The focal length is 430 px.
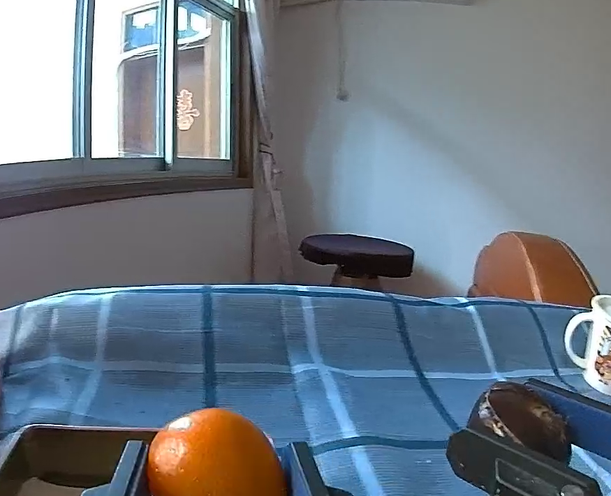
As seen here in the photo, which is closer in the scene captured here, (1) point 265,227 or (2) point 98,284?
(2) point 98,284

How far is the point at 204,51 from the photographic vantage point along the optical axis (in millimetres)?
2183

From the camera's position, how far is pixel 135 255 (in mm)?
1577

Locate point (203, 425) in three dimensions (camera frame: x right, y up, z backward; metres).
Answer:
(-0.025, -0.044, -0.098)

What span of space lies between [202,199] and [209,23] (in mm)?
1065

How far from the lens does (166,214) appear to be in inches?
69.20

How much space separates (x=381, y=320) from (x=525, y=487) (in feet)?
1.187

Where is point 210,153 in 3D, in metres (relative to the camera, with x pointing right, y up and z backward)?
(-0.507, 0.540, -2.338)

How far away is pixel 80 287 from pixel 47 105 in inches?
25.83

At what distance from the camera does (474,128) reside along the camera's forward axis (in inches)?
94.86

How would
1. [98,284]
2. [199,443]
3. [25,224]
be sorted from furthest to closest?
[98,284], [25,224], [199,443]

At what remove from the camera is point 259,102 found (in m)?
2.410

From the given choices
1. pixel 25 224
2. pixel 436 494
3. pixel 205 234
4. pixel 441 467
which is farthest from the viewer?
pixel 205 234

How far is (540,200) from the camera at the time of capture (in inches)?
92.50

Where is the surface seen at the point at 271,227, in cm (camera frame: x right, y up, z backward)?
(-20.1, 12.5, -258.0)

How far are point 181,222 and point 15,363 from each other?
62.28 inches

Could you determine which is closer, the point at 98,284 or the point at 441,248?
the point at 98,284

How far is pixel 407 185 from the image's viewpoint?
259.9 cm

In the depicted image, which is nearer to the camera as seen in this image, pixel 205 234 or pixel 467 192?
pixel 205 234

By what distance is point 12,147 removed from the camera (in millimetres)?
1096

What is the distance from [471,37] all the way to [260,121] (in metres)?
1.447

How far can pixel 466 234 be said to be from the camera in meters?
2.531

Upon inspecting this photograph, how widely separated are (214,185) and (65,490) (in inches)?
79.38
